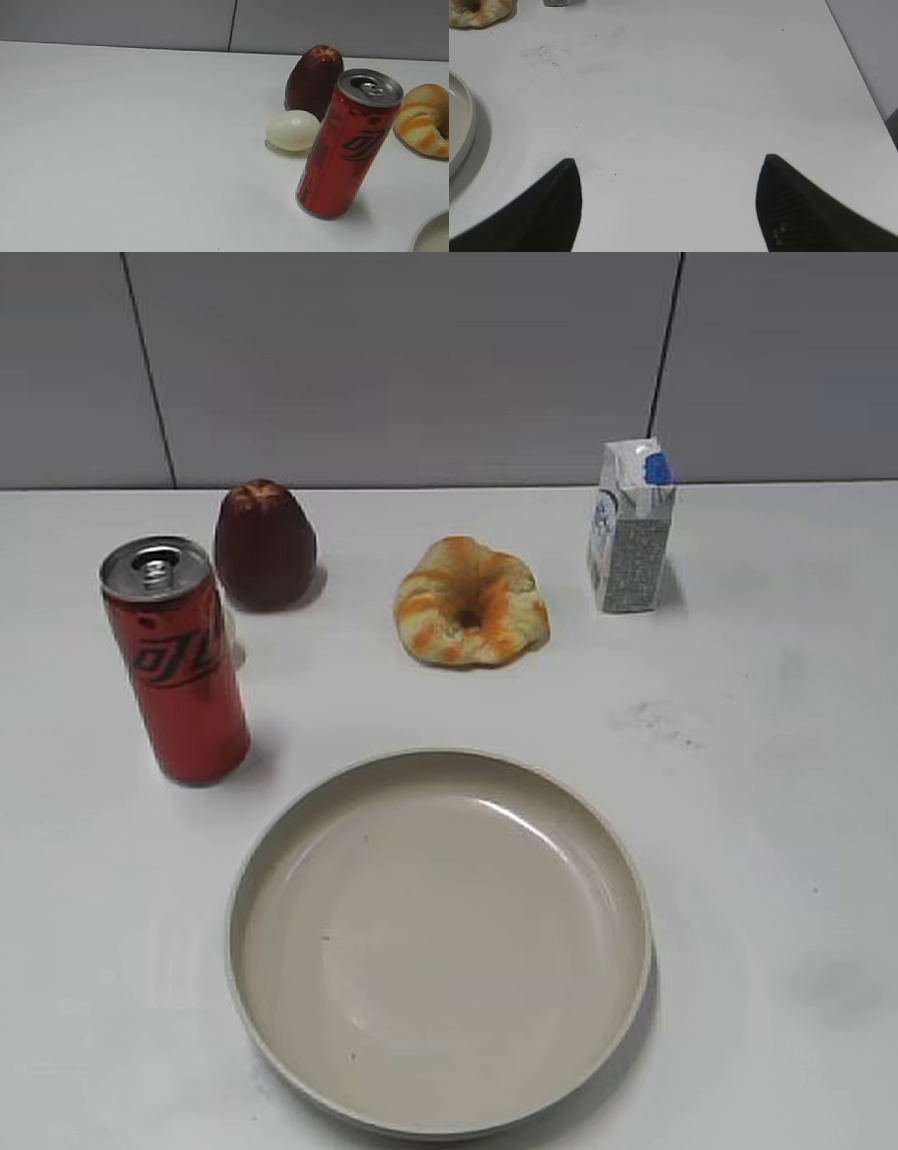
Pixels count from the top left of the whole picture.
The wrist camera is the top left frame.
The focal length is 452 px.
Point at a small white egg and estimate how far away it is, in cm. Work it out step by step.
Position in the image: (292, 129)
Opposite edges: (292, 111), (292, 151)
Span in pixels = 151 - 111 = 40 px
Actual span ≈ 4.3 cm
Distance from the camera = focal length × actual span / span in pixels = 452 × 4.3 / 40 = 48.6 cm
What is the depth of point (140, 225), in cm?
42.7
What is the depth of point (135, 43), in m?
0.665
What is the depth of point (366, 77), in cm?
38.0
